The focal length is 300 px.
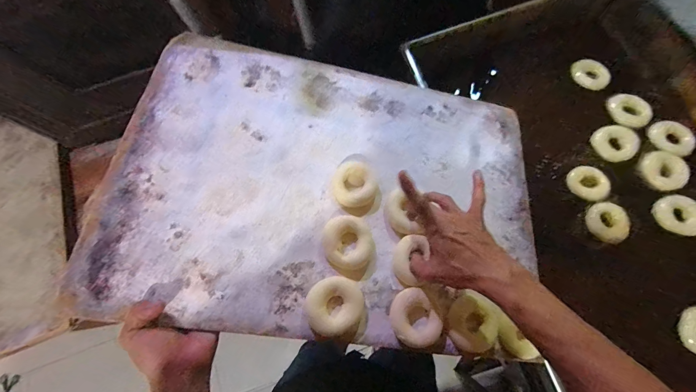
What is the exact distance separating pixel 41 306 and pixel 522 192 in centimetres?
105.1

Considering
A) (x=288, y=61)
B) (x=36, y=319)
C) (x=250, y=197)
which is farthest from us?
(x=36, y=319)

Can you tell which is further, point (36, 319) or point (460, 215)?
point (36, 319)

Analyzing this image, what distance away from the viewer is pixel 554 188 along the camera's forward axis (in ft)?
1.918

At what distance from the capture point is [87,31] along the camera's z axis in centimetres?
63.8

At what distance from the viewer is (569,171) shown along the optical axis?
1.893ft

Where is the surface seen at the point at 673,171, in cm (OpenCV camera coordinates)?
(59.0, -4.4, 54.9)

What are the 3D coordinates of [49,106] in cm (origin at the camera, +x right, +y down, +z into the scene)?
(-69.5, -20.8, 70.7)

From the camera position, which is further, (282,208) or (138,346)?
(282,208)

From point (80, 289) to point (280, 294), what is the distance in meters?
0.217

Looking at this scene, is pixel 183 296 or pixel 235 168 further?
pixel 235 168

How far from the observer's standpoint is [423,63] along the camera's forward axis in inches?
23.71

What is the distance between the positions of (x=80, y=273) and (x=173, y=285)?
9.9cm

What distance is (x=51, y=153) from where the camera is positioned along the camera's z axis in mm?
790

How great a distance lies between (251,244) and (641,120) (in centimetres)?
74.3

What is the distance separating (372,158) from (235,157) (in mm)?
202

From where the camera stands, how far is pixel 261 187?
16.37 inches

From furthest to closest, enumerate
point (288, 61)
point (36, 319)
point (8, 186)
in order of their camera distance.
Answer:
point (8, 186) > point (36, 319) > point (288, 61)

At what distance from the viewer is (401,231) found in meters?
0.427

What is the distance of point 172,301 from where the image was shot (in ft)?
1.141

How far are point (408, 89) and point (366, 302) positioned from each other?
1.205 ft

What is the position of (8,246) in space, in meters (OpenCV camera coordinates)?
(-0.840, 0.124, 0.750)

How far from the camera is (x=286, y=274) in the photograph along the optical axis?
384mm
